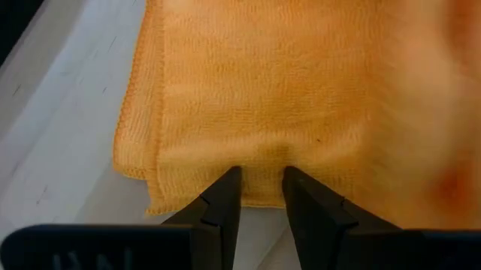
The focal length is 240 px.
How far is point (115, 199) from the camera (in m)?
0.111
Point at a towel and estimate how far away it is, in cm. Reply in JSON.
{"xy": [263, 76], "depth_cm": 10.5}
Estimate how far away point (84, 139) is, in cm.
11.8
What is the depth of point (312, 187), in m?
0.081
